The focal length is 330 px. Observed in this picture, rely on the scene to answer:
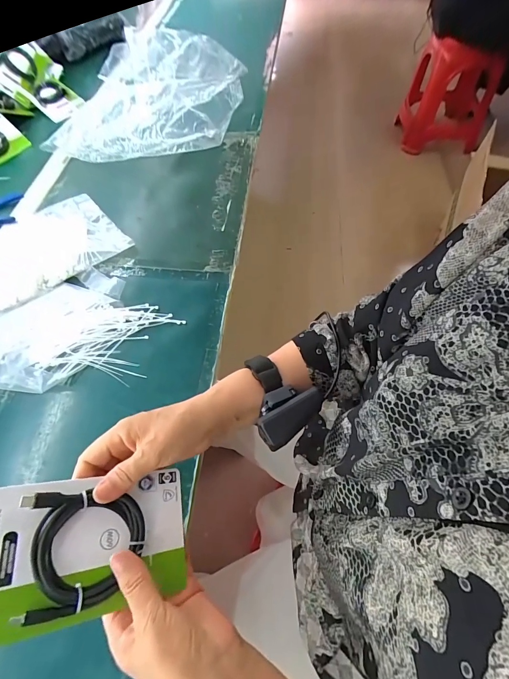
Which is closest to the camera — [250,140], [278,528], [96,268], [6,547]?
[6,547]

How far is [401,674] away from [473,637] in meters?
0.074

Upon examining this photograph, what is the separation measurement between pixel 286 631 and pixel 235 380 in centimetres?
37.4

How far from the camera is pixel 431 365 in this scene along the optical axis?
0.215 m

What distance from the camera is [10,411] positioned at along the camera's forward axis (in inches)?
17.00

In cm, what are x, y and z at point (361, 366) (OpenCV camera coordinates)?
(11.6, 2.9, 35.7)

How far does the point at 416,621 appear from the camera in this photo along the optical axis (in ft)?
0.604

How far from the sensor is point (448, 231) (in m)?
1.172

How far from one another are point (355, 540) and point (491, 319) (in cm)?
19.2

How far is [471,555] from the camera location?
0.523ft

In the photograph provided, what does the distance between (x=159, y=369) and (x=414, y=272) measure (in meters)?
0.330

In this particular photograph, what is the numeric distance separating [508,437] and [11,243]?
0.721 m

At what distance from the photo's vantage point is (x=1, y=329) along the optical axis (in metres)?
0.478

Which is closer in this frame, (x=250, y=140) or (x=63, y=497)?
(x=63, y=497)

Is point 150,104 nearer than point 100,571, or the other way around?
point 100,571

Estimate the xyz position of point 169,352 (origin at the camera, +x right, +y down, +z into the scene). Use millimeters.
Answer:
(-118, 18, 460)

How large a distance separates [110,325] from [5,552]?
0.968ft

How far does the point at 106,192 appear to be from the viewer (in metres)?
0.642

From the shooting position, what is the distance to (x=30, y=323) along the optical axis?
1.586 ft

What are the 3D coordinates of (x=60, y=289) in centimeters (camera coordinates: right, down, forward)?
(-30.3, -7.9, 51.3)

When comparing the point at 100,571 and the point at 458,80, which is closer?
the point at 100,571

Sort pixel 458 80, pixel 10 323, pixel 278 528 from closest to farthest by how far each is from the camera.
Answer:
pixel 10 323, pixel 278 528, pixel 458 80

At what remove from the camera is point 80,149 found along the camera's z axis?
69.1 centimetres
